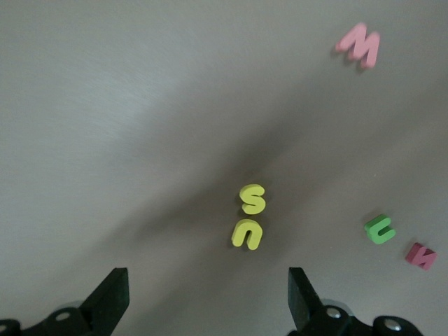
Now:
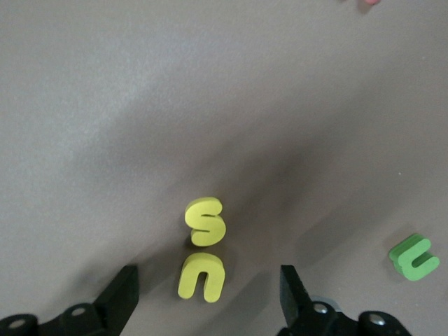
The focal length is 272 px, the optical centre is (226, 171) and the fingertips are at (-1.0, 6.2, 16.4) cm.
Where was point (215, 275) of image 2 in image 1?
[256, 233]
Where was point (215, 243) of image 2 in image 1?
[258, 212]
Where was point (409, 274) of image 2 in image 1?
[375, 239]
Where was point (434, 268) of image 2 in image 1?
[392, 236]
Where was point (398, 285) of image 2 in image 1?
[368, 248]
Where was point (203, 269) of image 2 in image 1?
[249, 228]
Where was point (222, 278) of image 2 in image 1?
[260, 234]
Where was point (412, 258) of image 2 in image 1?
[378, 229]
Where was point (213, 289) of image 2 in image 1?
[254, 241]
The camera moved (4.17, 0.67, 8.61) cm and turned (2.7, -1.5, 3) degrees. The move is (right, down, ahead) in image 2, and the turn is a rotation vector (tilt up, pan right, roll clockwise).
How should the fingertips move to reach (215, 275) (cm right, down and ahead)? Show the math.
Same point in image 1: (256, 233)
Lens distortion: small
Corrected for the turn = (256, 233) rotated by (-2.7, 1.5, -3) degrees = (267, 245)
Disparity in x = 267 - 215 = 52 px
Pixels from centre = 267 - 226 = 41 px
Depth = (focal length × move right - pixels from centre × move ahead) / disparity = (272 × 4.17 - 41 × 8.61) / 52 = (1134.24 - 353.01) / 52 = 781.23 / 52 = 15.0 cm
Right of the camera = (x - centre x) × depth / focal length = (215 - 226) × 15.0 / 272 = -0.6 cm
Down from the camera = (y - centre y) × depth / focal length = (275 - 171) × 15.0 / 272 = 5.7 cm
From the fingertips = (right, down, depth) - fingertips = (-0.6, 5.7, 15.0) - (-1.0, 6.2, 16.4) = (0.4, -0.5, -1.4) cm
Would the fingertips close on that exact spot? yes
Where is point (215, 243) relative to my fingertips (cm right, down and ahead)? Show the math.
Same point in image 1: (258, 212)
Lens distortion: small
Corrected for the turn = (258, 212) rotated by (-2.7, 1.5, -3) degrees = (268, 223)
Disparity in x = 268 - 215 = 53 px
Pixels from centre = 268 - 226 = 42 px
Depth = (focal length × move right - pixels from centre × move ahead) / disparity = (272 × 4.17 - 42 × 8.61) / 53 = (1134.24 - 361.62) / 53 = 772.62 / 53 = 14.6 cm
Right of the camera = (x - centre x) × depth / focal length = (215 - 226) × 14.6 / 272 = -0.6 cm
Down from the camera = (y - centre y) × depth / focal length = (243 - 171) × 14.6 / 272 = 3.9 cm
From the fingertips = (right, down, depth) - fingertips = (-0.6, 3.9, 14.6) - (-1.0, 6.2, 16.4) = (0.4, -2.3, -1.8) cm
Would the fingertips close on that exact spot? no
